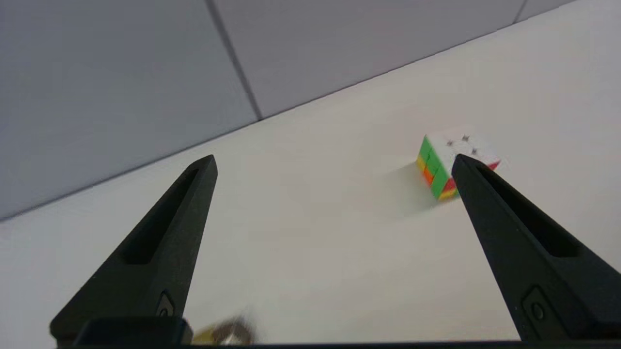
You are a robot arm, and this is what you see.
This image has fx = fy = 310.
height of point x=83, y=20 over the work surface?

19.8 centimetres

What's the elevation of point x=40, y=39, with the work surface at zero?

19.4 centimetres

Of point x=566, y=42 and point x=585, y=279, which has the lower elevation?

Point x=566, y=42

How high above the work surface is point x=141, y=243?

26.8 centimetres

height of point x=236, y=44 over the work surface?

12.6 centimetres

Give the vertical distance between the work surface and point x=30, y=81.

16.4 centimetres

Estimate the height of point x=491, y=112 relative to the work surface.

0.0 centimetres

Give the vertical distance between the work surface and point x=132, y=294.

27.8 centimetres

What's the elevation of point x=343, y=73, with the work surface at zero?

2.8 centimetres

